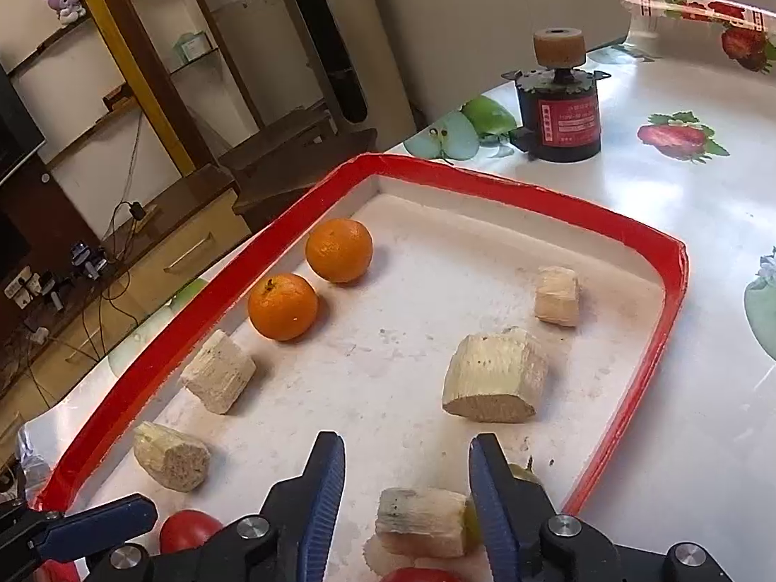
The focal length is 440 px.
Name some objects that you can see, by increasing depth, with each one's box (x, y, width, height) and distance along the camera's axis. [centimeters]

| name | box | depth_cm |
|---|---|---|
| peeled sugarcane piece | [375, 488, 98, 70] | 12.6 |
| red tomato | [159, 509, 65, 45] | 13.9 |
| peeled sugarcane piece | [442, 329, 106, 94] | 14.3 |
| peeled sugarcane piece | [134, 421, 77, 72] | 16.5 |
| peeled sugarcane piece | [534, 267, 46, 60] | 16.8 |
| peeled sugarcane piece | [182, 330, 74, 84] | 18.8 |
| orange tangerine | [247, 274, 72, 67] | 20.3 |
| orange tangerine | [305, 219, 68, 65] | 21.6 |
| black jar with red label | [511, 68, 95, 94] | 24.3 |

